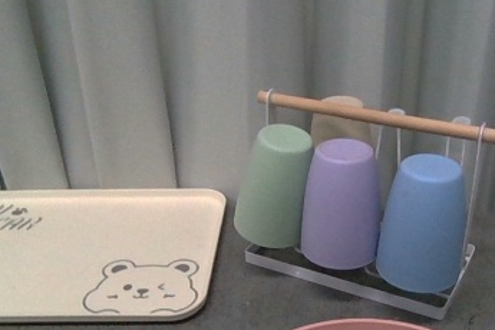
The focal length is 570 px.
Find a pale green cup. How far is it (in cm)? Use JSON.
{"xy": [269, 208], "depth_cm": 56.0}
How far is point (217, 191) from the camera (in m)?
0.77
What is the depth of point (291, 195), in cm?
54.8
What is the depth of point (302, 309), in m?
0.58
